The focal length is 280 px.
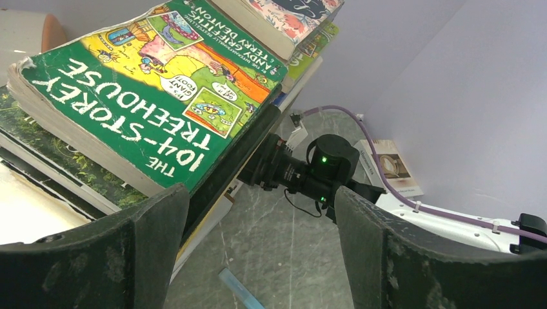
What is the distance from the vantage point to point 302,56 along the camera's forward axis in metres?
0.369

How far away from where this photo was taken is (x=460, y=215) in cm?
38.3

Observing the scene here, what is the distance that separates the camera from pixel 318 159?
1.464 ft

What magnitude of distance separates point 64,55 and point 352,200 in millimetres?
206

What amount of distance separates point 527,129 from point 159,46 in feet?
2.644

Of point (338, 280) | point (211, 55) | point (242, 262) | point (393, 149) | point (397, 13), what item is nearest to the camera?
point (211, 55)

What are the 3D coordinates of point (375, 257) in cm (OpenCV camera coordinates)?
(3.3, 3.3, 9.0)

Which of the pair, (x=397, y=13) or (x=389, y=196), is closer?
(x=389, y=196)

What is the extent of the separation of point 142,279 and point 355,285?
81mm

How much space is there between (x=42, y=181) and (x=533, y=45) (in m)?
0.919

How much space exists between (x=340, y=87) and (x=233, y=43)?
71.7 centimetres

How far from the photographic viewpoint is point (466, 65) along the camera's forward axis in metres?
0.762

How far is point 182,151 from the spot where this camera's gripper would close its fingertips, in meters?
0.077

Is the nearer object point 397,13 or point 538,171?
point 538,171

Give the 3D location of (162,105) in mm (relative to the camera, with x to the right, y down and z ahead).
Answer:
(-82, -38, 207)

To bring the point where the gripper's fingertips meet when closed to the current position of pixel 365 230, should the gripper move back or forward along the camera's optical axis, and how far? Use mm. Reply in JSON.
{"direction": "back", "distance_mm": 49}

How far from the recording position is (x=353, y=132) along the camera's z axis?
3.305 ft

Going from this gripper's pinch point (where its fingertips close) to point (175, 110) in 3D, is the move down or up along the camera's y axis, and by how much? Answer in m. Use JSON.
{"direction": "up", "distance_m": 0.052}

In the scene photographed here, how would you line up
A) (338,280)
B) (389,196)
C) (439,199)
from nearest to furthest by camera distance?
(389,196)
(338,280)
(439,199)

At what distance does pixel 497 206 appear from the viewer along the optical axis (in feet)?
2.316

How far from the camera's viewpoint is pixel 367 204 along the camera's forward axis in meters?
0.113

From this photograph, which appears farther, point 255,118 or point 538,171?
point 538,171

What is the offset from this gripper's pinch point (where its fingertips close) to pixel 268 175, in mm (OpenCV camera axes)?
(-2, 16, 343)

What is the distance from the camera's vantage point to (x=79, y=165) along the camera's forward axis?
18.5cm

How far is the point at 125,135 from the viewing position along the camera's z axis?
182 millimetres

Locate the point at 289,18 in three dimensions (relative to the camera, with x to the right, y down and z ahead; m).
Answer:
(0.019, -0.158, 0.317)

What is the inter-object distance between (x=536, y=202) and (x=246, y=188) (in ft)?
2.234
